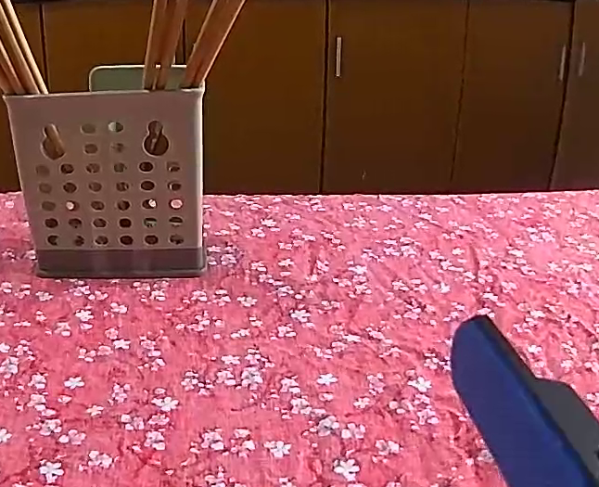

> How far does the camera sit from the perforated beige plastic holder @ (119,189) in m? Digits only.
0.374
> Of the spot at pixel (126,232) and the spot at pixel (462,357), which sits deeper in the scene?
spot at pixel (126,232)
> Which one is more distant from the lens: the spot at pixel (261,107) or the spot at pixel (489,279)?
spot at pixel (261,107)
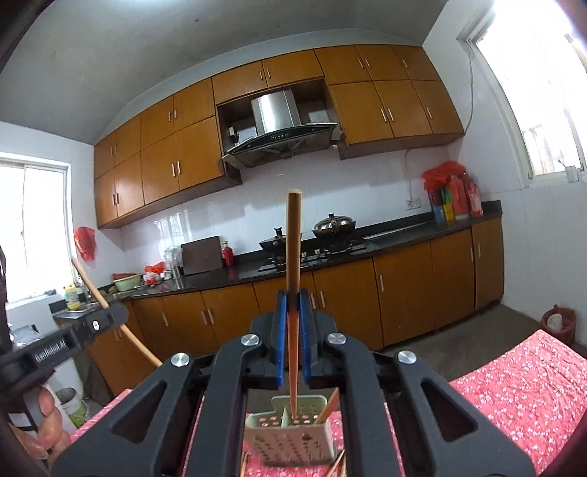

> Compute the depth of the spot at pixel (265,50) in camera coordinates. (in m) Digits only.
1.518
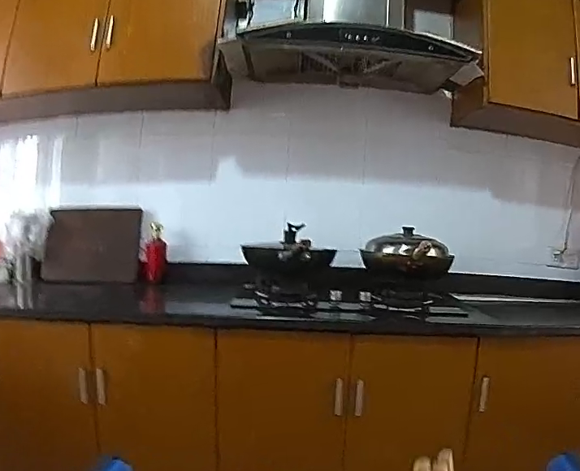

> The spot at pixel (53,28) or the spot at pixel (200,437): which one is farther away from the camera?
spot at pixel (53,28)
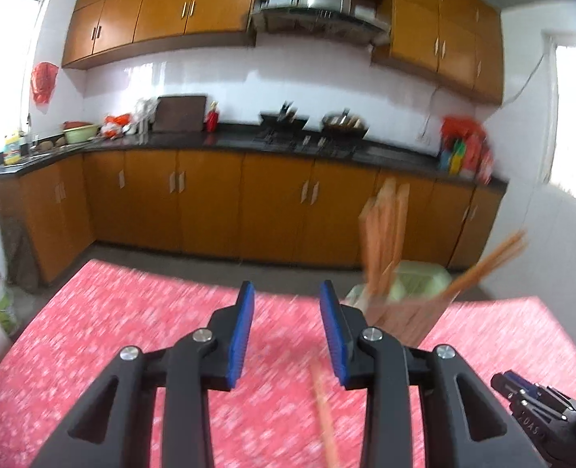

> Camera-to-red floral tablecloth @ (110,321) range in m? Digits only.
0.304
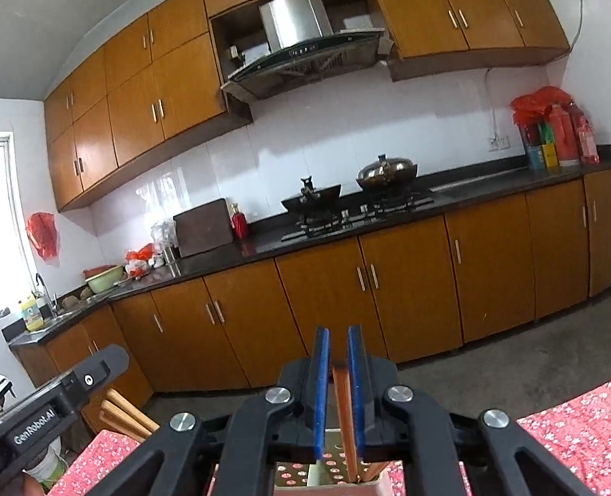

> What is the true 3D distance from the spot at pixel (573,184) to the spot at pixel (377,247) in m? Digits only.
1.029
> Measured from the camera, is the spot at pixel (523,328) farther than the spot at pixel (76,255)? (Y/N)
N
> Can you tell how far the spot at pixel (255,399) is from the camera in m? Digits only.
0.076
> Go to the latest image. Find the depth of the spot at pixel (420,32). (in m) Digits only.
1.188
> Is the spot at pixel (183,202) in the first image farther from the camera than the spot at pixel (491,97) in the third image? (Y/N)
N
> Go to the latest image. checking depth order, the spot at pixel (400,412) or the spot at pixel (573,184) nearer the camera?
spot at pixel (400,412)
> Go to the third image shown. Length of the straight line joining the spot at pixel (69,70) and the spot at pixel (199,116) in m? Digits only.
0.570
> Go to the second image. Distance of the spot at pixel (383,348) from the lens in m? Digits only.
1.390
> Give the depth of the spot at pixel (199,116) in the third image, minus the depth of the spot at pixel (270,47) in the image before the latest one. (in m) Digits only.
0.500
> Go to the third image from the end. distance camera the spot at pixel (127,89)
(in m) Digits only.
1.638
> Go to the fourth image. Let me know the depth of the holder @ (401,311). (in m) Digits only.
0.259
